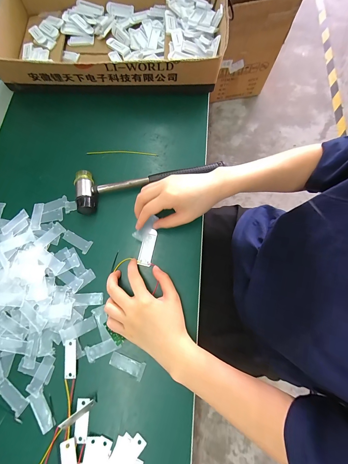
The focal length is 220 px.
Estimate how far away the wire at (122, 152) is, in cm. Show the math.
Edge pixels: (87, 152), (155, 153)
True span ≈ 12.3 cm
Span in pixels = √((155 - 87)² + (153 - 152)²) = 68 px
Distance from the camera = focal length × true span / span in pixels = 220 × 12.3 / 68 = 39.8 cm
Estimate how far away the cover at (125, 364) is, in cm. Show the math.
Edge pixels: (109, 359), (143, 373)
True span ≈ 5.0 cm
Span in pixels = √((143 - 109)² + (373 - 359)²) = 37 px
Distance from the camera = focal length × true span / span in pixels = 220 × 5.0 / 37 = 29.7 cm
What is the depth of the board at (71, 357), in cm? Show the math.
Edge pixels: (70, 339), (70, 379)
True span ≈ 5.4 cm
Span in pixels = 379 - 339 = 40 px
Distance from the camera = focal length × true span / span in pixels = 220 × 5.4 / 40 = 29.7 cm
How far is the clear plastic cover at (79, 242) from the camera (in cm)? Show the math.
Edge pixels: (63, 235), (89, 249)
True span ≈ 4.8 cm
Span in pixels = √((89 - 63)² + (249 - 235)²) = 30 px
Distance from the camera = focal length × true span / span in pixels = 220 × 4.8 / 30 = 35.2 cm
